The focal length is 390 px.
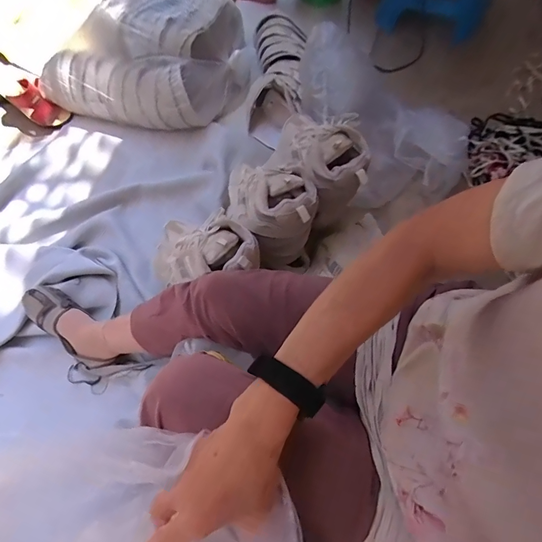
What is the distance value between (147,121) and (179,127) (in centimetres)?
8.9

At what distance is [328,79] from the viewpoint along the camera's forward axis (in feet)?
3.14

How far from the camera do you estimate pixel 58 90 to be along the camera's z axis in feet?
3.62

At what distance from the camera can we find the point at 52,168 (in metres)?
1.12

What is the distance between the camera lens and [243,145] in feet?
3.71

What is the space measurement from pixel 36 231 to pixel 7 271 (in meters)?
0.12

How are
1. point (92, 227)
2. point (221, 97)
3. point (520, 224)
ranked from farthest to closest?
point (221, 97) > point (92, 227) > point (520, 224)

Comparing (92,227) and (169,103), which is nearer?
(92,227)

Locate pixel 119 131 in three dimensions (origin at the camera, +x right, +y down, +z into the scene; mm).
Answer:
(-436, -397, 1125)

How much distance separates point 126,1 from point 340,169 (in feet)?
2.54

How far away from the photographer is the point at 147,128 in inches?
43.95

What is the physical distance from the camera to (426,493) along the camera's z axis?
344 millimetres

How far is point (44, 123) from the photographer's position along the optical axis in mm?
1143

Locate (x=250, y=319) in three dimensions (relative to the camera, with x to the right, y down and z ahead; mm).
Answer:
(-28, 65, 520)

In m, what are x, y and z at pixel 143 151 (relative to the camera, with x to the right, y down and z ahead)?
(-0.355, -0.331, 1.094)

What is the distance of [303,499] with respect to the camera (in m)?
0.41

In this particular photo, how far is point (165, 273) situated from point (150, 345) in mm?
203

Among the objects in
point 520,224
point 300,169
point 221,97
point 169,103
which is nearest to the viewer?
point 520,224

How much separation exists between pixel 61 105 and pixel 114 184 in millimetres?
304

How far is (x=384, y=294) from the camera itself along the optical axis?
0.32 m

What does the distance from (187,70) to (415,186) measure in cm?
69.3

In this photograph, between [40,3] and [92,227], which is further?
[40,3]

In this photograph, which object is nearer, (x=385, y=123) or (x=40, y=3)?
(x=385, y=123)
